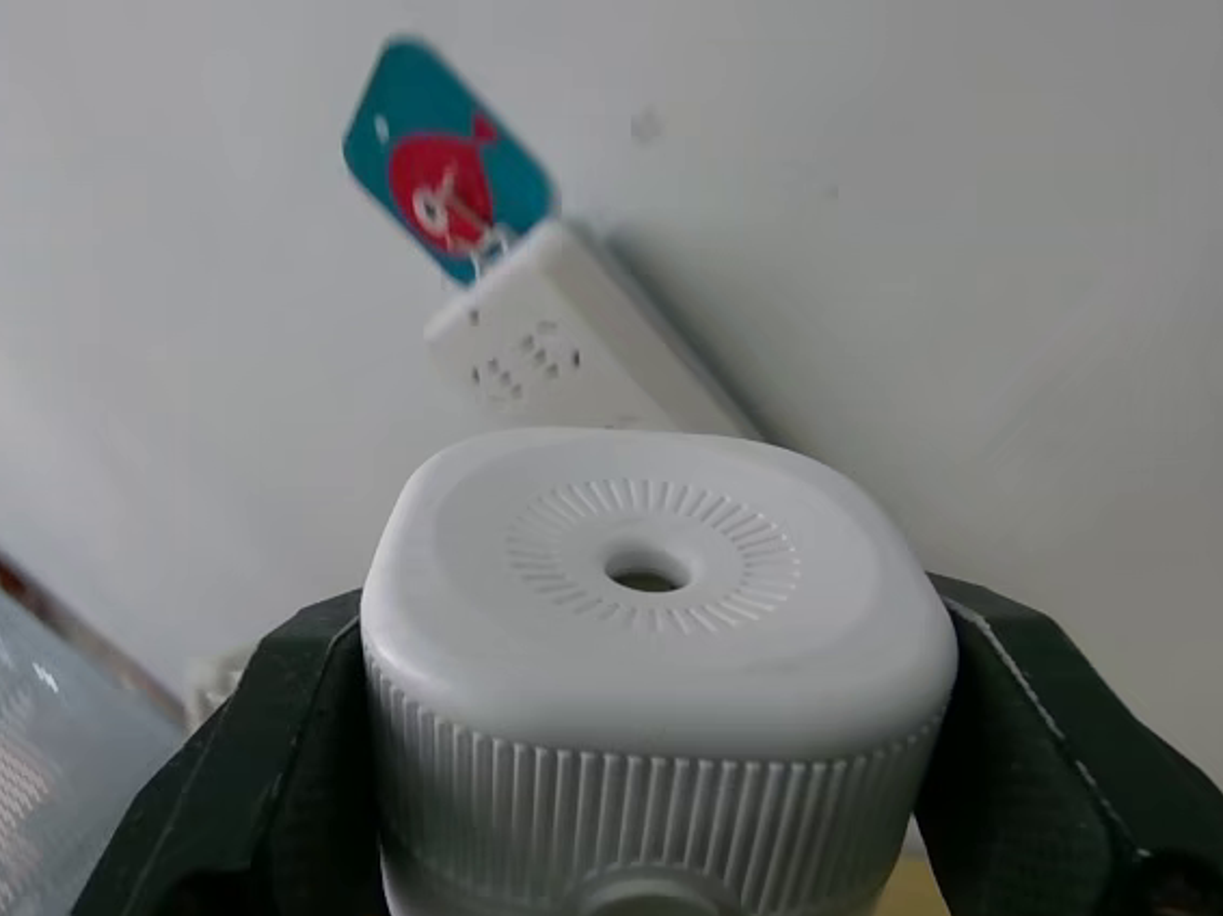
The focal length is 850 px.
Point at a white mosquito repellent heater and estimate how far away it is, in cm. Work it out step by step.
Location: (660, 655)
Edges: (373, 721), (935, 737)
Span in pixels = √((935 − 373)² + (737 − 721)²) = 562 px
Real span ≈ 4.9 cm
Depth = focal length × real span ÷ span in pixels = 850 × 4.9 ÷ 562 = 7.4 cm
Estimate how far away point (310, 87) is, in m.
0.301
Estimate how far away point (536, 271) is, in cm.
25.8
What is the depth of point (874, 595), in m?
0.079
